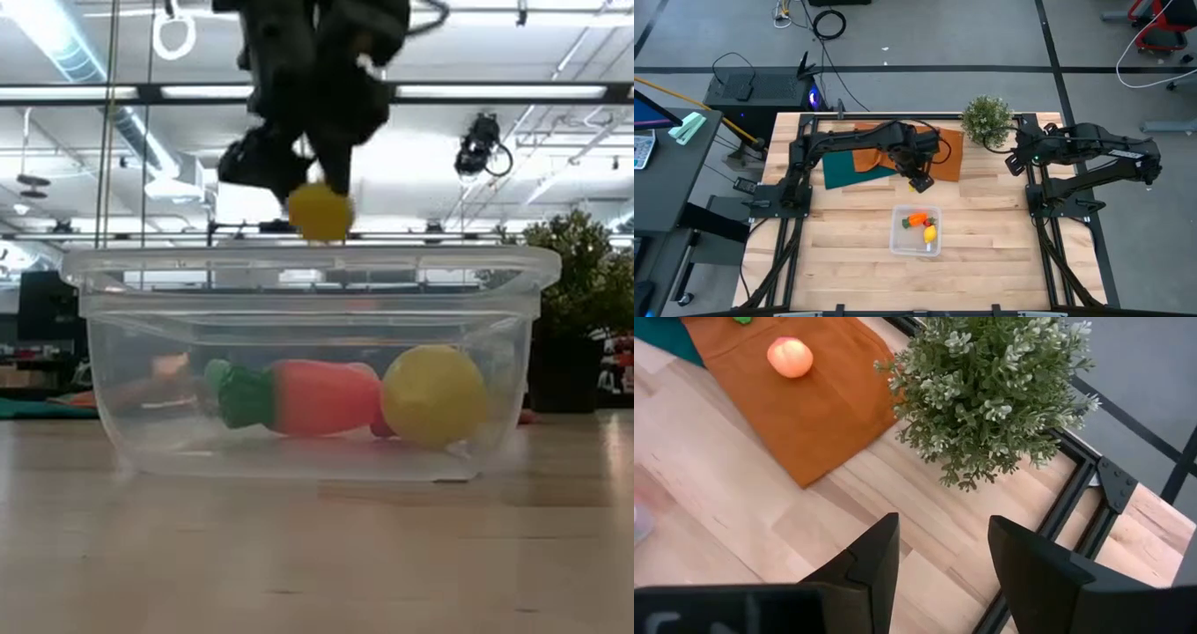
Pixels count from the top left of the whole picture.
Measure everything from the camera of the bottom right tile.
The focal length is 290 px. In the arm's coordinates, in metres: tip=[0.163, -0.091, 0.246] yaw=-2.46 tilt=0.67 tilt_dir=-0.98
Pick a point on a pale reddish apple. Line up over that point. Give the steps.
Pale reddish apple: at (789, 357)
Where the gripper would land: (906, 556)
Offset right in the picture ≈ -0.158 m
Offset up in the picture ≈ 0.244 m
Picture right, in the arm's axes = (cos(yaw), sin(yaw)) = (cos(-2.46), sin(-2.46)) = (-0.777, -0.630)
Picture up, in the arm's axes = (-sin(yaw), cos(yaw)) = (0.630, -0.777)
Move = offset right × picture right + offset up × picture up = -0.158 × (-0.777, -0.630) + 0.244 × (0.630, -0.777) = (0.276, -0.090) m
New position = tip + move = (0.163, -0.091) + (0.276, -0.090) = (0.439, -0.181) m
Length of the move = √(0.276² + (-0.090)²) = 0.290 m
Already lined up (within 0.02 m)? 0.290 ≥ 0.02, so no
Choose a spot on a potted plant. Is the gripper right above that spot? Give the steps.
Potted plant: at (991, 388)
Where the gripper would land: (906, 556)
Offset right in the picture ≈ 0.058 m
Offset up in the picture ≈ 0.124 m
Picture right, in the arm's axes = (cos(yaw), sin(yaw)) = (cos(-2.46), sin(-2.46)) = (-0.777, -0.630)
Picture up, in the arm's axes = (-sin(yaw), cos(yaw)) = (0.630, -0.777)
Move = offset right × picture right + offset up × picture up = 0.058 × (-0.777, -0.630) + 0.124 × (0.630, -0.777) = (0.033, -0.133) m
New position = tip + move = (0.163, -0.091) + (0.033, -0.133) = (0.196, -0.224) m
Length of the move = √(0.033² + (-0.133)²) = 0.137 m
Lined up (within 0.02 m)? 0.137 ≥ 0.02, so no
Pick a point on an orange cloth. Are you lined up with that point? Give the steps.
Orange cloth: at (824, 414)
Where the gripper would land: (906, 556)
Offset right in the picture ≈ -0.117 m
Offset up in the picture ≈ 0.185 m
Picture right, in the arm's axes = (cos(yaw), sin(yaw)) = (cos(-2.46), sin(-2.46)) = (-0.777, -0.630)
Picture up, in the arm's axes = (-sin(yaw), cos(yaw)) = (0.630, -0.777)
Move = offset right × picture right + offset up × picture up = -0.117 × (-0.777, -0.630) + 0.185 × (0.630, -0.777) = (0.207, -0.070) m
New position = tip + move = (0.163, -0.091) + (0.207, -0.070) = (0.370, -0.161) m
Length of the move = √(0.207² + (-0.070)²) = 0.219 m
Lined up (within 0.02 m)? 0.219 ≥ 0.02, so no
